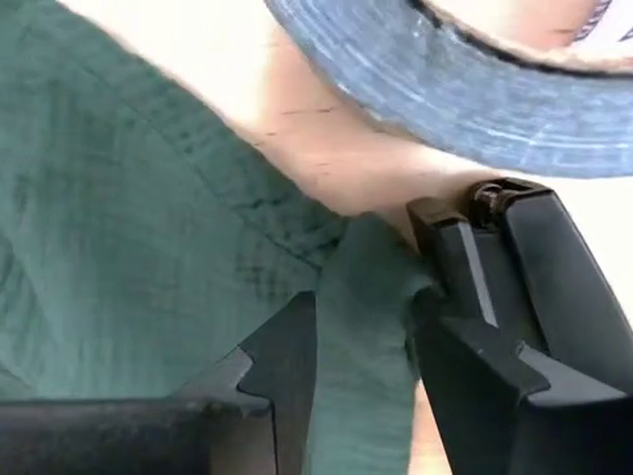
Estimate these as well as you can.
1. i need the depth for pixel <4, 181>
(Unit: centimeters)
13.1 cm
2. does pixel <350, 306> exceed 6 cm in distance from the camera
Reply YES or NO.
YES
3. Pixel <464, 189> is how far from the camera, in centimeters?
12.9 cm
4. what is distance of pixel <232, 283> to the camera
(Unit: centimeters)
13.6 cm
